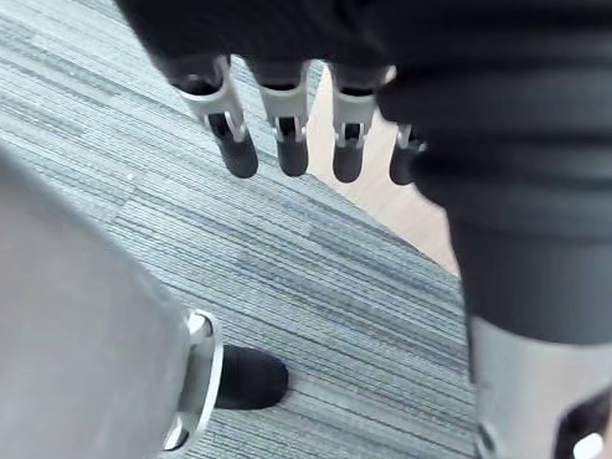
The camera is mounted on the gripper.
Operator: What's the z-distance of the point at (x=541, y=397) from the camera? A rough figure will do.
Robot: 2 inches.
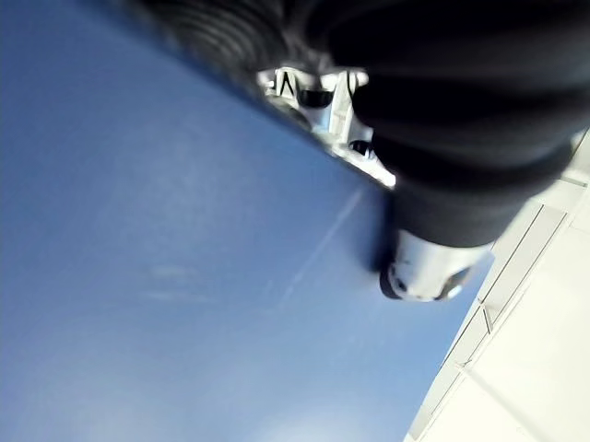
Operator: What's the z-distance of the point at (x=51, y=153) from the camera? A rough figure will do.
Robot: 2 inches.
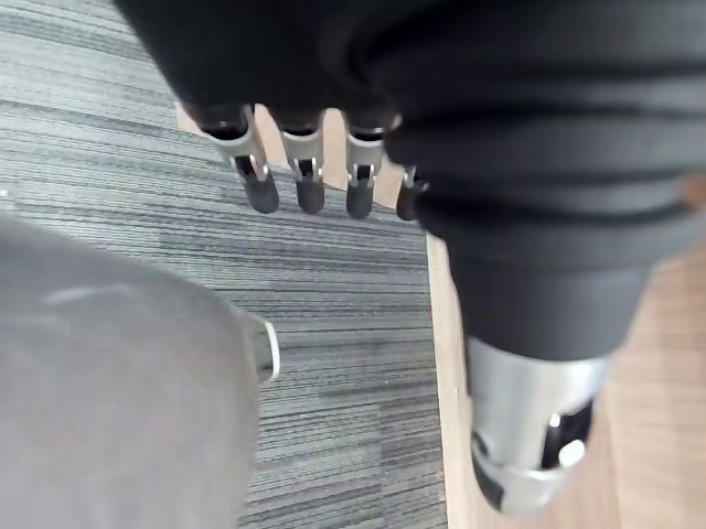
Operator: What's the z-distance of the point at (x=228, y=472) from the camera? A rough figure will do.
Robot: 3 inches.
